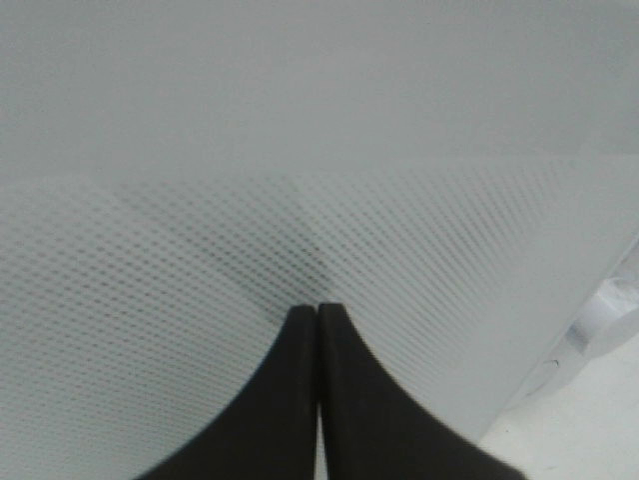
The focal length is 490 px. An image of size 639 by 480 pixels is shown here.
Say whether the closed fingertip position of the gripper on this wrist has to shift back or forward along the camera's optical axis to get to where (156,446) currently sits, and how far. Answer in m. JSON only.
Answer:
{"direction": "forward", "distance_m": 0.023}

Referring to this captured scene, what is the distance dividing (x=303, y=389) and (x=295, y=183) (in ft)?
0.176

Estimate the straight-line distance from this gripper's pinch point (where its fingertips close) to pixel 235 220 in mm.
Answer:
37

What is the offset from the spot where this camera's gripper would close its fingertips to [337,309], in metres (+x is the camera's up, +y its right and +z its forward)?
(0.011, 0.005, -0.008)

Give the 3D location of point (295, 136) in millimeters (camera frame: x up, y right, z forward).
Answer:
(19, -5, 115)

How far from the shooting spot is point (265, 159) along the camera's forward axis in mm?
115

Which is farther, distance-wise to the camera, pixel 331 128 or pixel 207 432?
pixel 331 128

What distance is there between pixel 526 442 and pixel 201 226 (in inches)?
10.61

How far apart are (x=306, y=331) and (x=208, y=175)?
41mm

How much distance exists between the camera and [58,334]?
0.113 meters

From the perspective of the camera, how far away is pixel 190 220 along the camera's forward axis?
114 mm

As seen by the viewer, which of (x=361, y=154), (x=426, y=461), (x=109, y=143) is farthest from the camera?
(x=361, y=154)

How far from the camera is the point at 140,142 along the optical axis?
3.99 inches

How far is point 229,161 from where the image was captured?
0.111 meters

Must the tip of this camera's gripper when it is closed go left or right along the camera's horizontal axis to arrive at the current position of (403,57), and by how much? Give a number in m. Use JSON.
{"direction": "right", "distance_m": 0.020}

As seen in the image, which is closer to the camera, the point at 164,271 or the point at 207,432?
the point at 207,432

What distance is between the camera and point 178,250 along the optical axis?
0.382 ft

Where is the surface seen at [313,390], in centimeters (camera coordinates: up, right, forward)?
(-3.1, -0.1, 8.8)

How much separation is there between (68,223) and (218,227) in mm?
32

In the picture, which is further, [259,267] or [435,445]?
[259,267]

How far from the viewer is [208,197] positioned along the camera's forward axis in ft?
0.371

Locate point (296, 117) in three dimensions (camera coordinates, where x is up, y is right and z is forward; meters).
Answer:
(0.023, -0.005, 0.113)

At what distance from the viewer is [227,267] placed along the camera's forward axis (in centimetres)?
12.4

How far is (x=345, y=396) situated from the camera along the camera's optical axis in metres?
0.078

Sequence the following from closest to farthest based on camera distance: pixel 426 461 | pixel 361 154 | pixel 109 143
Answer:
pixel 426 461 → pixel 109 143 → pixel 361 154

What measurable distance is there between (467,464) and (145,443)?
0.364ft

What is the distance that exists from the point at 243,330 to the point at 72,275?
4.7 cm
